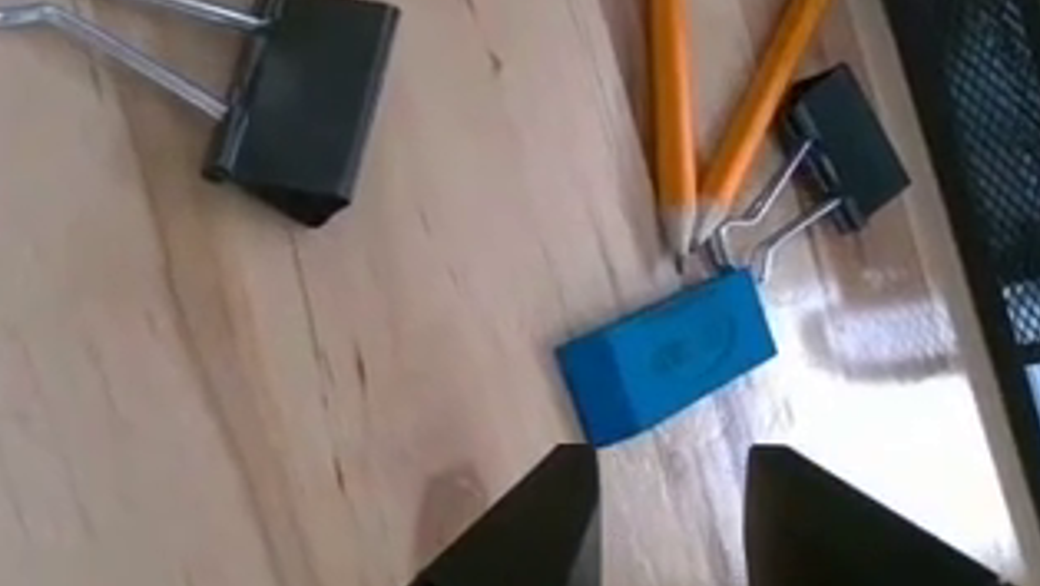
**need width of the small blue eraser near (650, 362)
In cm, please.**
2 centimeters

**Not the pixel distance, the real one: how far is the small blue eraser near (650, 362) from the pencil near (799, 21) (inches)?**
4 inches

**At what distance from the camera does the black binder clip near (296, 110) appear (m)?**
0.15 meters

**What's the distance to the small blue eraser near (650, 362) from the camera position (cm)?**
19 centimeters

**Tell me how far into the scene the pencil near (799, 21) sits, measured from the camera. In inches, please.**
10 inches

